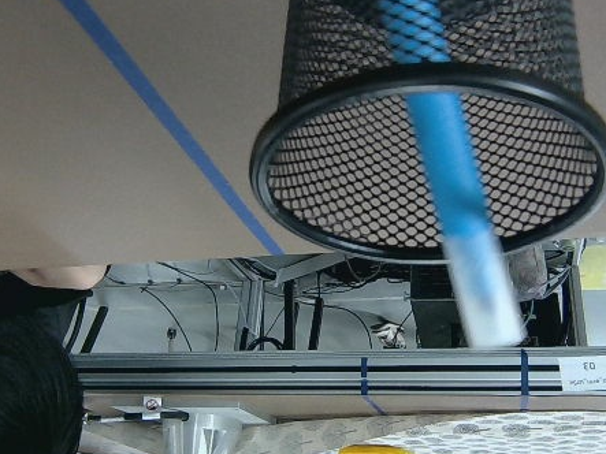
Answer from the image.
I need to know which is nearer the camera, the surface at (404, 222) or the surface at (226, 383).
The surface at (404, 222)
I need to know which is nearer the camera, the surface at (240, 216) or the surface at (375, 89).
The surface at (375, 89)
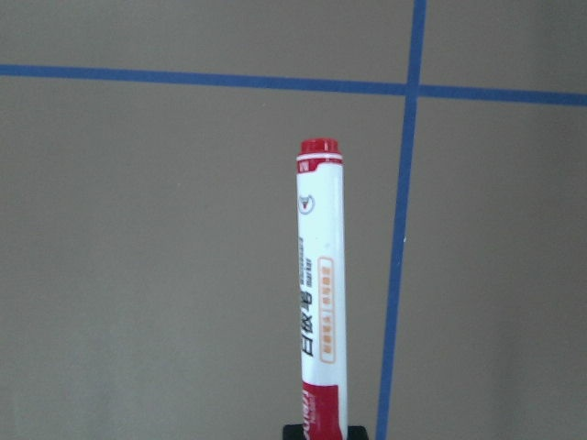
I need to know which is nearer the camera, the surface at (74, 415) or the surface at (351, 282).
The surface at (351, 282)
